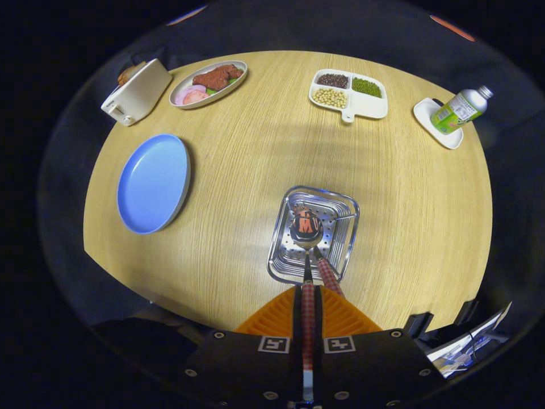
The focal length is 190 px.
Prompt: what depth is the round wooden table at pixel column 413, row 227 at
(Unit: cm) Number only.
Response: 23.7

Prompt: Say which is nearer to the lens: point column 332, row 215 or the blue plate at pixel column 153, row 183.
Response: point column 332, row 215

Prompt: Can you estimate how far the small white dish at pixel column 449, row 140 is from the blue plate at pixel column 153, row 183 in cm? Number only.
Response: 63.6

